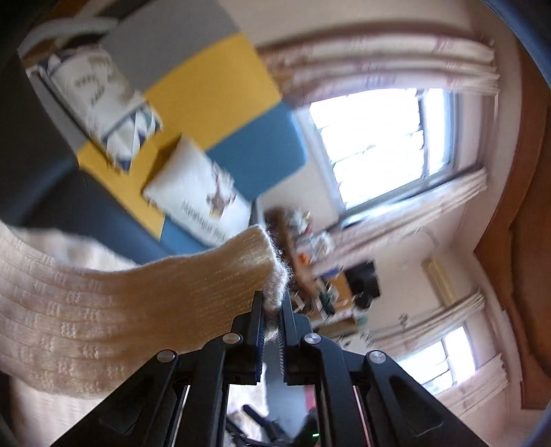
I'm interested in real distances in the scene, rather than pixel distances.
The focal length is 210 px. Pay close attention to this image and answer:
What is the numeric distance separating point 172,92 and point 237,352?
0.870m

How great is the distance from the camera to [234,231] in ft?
2.863

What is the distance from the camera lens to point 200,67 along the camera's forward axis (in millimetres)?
561

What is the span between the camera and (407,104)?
41.68 inches

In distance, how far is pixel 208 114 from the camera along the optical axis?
70.5 cm

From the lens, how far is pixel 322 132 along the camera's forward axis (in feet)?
3.947

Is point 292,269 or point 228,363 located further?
point 292,269

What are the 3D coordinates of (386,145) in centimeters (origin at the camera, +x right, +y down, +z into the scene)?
(88.0, -72.2, 131.7)

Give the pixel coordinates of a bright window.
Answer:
[382,144]

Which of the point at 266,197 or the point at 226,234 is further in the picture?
the point at 266,197

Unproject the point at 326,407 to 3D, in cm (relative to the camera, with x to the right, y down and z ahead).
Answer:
(1.5, 4.5, 4.2)

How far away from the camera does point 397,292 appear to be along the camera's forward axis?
103.93 inches

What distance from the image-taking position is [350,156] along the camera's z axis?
1.368 m

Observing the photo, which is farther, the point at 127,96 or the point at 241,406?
the point at 127,96

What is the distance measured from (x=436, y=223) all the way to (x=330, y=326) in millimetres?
1966

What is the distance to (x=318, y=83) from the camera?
769 mm

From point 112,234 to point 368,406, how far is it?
1.107ft

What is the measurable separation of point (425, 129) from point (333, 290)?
1691 millimetres
